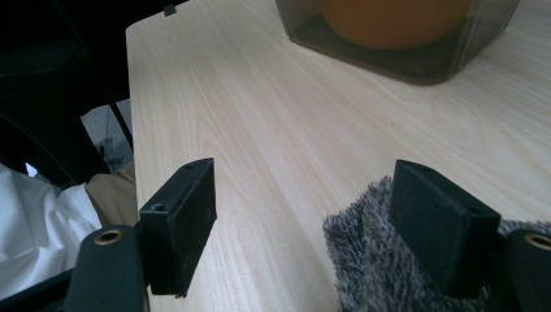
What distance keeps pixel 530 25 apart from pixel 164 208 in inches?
13.49

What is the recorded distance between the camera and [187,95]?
31.2 cm

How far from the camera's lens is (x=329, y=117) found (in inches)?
9.33

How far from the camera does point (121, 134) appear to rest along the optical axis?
4.976 ft

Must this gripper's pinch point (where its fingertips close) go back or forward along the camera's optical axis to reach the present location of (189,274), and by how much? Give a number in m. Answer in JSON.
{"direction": "back", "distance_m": 0.037}

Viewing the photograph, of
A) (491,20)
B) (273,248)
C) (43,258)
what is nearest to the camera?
(273,248)

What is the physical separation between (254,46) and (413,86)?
0.651 ft

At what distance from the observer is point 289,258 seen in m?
0.168

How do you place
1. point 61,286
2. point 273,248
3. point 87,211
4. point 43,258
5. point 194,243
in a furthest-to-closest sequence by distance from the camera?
point 87,211 > point 43,258 > point 273,248 > point 194,243 > point 61,286

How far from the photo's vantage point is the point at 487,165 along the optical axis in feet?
0.577

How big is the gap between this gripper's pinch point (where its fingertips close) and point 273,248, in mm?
80

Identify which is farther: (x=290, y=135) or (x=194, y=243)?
(x=290, y=135)

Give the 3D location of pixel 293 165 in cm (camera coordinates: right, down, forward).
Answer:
(1.3, 0.7, 21.3)

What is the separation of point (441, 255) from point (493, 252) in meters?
0.011

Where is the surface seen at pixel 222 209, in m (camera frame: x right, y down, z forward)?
(-0.037, 0.039, 0.201)

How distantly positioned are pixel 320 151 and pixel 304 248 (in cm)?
7.7

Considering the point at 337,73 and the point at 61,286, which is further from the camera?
the point at 337,73

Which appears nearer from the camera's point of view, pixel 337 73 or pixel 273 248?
pixel 273 248

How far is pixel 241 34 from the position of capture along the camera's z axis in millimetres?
381

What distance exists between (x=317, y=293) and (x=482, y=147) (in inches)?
5.63

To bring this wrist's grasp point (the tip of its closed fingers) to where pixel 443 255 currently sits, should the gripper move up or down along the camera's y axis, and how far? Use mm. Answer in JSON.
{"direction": "down", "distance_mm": 18}

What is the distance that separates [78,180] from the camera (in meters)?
0.492

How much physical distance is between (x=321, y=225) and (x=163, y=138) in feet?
0.580

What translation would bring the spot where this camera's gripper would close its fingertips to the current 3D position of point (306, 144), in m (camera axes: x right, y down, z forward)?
(0.015, -0.015, 0.111)

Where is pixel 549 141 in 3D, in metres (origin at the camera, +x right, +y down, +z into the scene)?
(0.173, -0.009, 0.177)

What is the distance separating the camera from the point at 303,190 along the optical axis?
0.196 m

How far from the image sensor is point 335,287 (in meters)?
0.151
